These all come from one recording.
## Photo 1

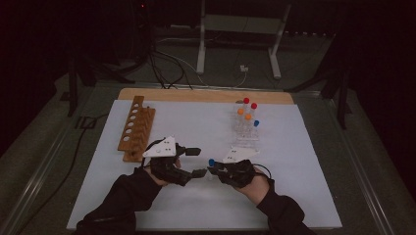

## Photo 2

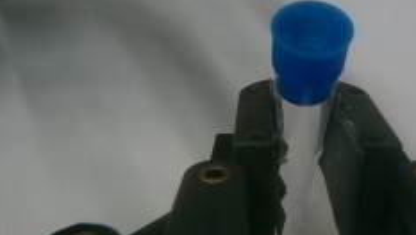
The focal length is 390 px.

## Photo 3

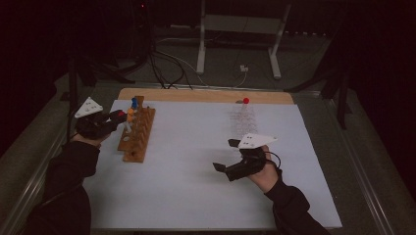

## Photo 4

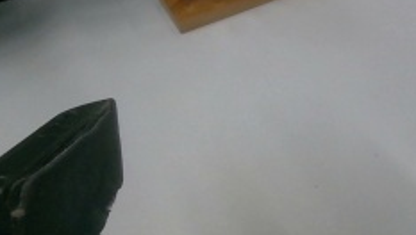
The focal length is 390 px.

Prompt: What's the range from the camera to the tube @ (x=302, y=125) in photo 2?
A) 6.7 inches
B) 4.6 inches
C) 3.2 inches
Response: C

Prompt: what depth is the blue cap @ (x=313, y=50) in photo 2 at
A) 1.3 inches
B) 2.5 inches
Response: B

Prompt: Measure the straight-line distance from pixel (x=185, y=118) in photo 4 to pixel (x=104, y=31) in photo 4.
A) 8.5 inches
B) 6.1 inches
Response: B

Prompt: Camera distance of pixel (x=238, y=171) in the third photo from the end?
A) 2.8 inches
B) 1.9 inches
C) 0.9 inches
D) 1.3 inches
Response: A

